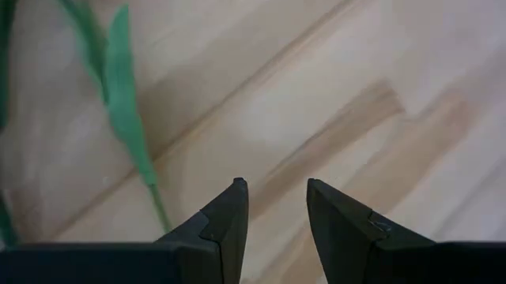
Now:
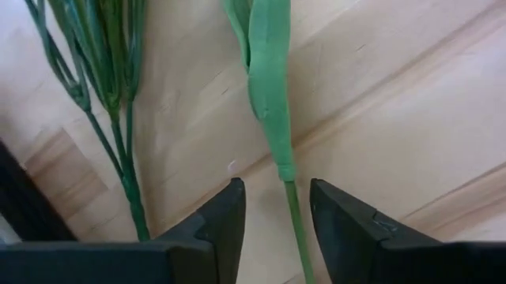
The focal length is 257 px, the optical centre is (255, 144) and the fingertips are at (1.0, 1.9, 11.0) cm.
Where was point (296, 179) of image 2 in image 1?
[157, 182]
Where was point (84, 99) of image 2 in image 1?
out of view
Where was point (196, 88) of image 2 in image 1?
[64, 121]
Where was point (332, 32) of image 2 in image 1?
[176, 74]
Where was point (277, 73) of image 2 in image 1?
[129, 108]
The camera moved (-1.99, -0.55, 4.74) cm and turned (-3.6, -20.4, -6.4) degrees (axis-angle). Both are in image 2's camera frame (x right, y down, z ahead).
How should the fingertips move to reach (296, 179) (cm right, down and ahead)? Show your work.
In image 1: (157, 182)
Lens distortion: small
With the camera's turn undone = (157, 182) rotated by (3.6, 20.4, 6.4) degrees = (251, 158)
Shift in x = 251 − 296 = -45 px
Pixels from centre = 251 − 255 = -4 px
Depth = (focal length × move right − pixels from centre × move ahead) / shift = (257 × (-1.99) − (-4) × 4.74) / (-45) = (-511.43 − (-18.96)) / (-45) = -492.47 / (-45) = 10.9 cm
Right of the camera = (x − centre x) × depth / focal length = (296 − 255) × 10.9 / 257 = 1.7 cm
Down from the camera = (y − centre y) × depth / focal length = (179 − 144) × 10.9 / 257 = 1.5 cm
Offset = (right, down, depth) − fingertips = (1.7, 1.5, 10.9) − (1.0, 1.9, 11.0) = (0.7, -0.4, -0.1) cm
Between the fingers? yes
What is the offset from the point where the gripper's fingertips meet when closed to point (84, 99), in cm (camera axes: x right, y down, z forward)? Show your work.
In image 1: out of view, so can't triangulate
Depth ≈ 11.1 cm
Right of the camera = (x − centre x) × depth / focal length = (84 − 255) × 11.1 / 257 = -7.4 cm
Down from the camera = (y − centre y) × depth / focal length = (99 − 144) × 11.1 / 257 = -1.9 cm
Offset = (right, down, depth) − fingertips = (-7.4, -1.9, 11.1) − (1.0, 1.9, 11.0) = (-8.4, -3.8, 0.1) cm
Between the fingers? no
